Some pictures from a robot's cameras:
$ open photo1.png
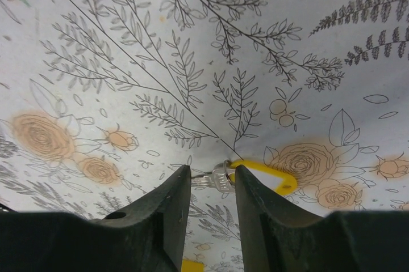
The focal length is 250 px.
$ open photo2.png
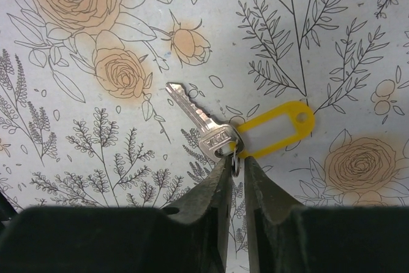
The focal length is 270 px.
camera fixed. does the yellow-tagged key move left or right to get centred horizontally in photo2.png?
left
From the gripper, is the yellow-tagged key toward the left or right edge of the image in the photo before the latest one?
right
